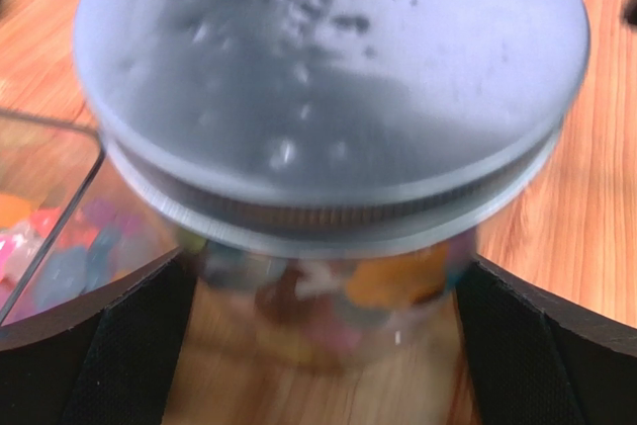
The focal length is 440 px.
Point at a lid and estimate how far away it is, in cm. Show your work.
Position in the image: (333, 86)
Endpoints: (86, 92), (575, 92)
Span in pixels = 575 - 86 = 489 px
True span ≈ 7.0 cm
Distance = focal length * true span / span in pixels = 440 * 7.0 / 489 = 6.3 cm
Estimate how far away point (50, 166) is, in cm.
17.6
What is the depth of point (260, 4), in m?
0.069
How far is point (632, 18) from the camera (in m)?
0.085
